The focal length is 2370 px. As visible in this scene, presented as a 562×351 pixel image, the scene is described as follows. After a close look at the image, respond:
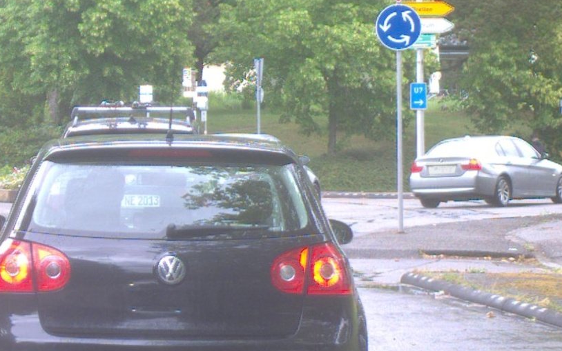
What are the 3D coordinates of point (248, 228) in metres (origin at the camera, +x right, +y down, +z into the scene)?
(-0.14, 0.22, 10.03)

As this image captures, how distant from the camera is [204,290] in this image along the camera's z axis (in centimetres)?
953

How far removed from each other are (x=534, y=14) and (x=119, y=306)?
63.3 metres

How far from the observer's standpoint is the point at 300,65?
229 ft

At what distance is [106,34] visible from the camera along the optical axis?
6406cm

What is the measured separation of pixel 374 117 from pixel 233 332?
60932 mm

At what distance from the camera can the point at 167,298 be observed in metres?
9.51

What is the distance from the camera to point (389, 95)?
69.3 meters

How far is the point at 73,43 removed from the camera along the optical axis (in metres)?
64.6

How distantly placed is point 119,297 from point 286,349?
0.71 meters

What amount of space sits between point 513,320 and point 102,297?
1004 centimetres

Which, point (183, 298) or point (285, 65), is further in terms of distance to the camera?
point (285, 65)

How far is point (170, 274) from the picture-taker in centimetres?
958

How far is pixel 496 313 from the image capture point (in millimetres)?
21161

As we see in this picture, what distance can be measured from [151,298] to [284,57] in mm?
60114

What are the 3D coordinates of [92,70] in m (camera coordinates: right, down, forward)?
(-5.11, -2.84, 64.23)

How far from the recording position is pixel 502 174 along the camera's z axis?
45.8 meters

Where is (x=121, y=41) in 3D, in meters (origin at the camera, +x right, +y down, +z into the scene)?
(-4.30, -3.62, 64.05)

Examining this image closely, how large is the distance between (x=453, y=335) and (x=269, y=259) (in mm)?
8451

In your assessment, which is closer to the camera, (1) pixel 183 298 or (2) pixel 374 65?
(1) pixel 183 298
